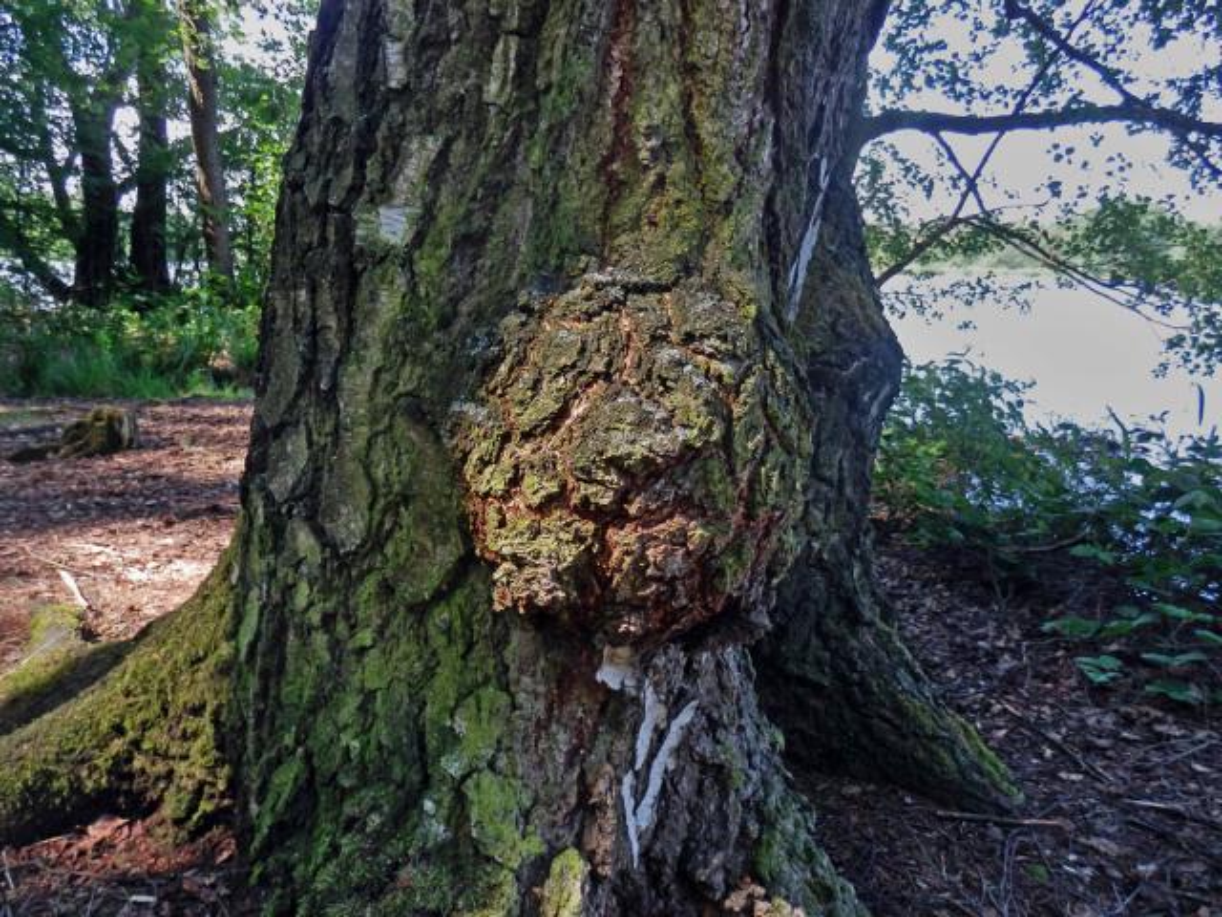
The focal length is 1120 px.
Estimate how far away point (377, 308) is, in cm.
101.5
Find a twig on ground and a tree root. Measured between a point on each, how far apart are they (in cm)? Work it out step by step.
Twig on ground: at (1003, 820), depth: about 145.7 cm
Tree root: at (867, 698), depth: about 153.4 cm
Offset in the image plane: about 21.3 cm
Depth offset = 153.4 - 145.7 = 7.7 cm
Straight-line distance = sqrt(offset in the image plane^2 + depth offset^2) = sqrt(21.3^2 + 7.7^2) = 22.6 cm
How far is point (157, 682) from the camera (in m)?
1.244
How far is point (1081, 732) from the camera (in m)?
1.751
